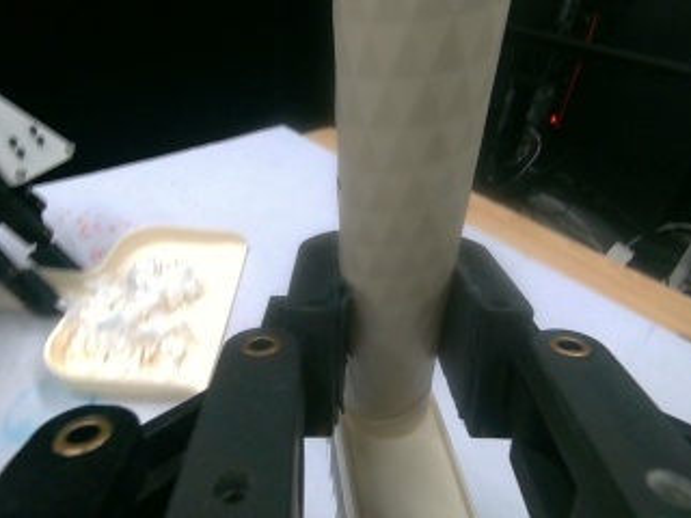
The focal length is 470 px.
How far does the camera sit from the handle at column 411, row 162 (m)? 0.068 metres
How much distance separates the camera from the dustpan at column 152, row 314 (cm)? 33.7 centimetres
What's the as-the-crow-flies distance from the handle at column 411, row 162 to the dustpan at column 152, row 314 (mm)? 312 millimetres
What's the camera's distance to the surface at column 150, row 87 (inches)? 45.6 inches
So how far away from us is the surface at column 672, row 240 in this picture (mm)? 1549 millimetres
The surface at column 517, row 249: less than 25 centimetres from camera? No
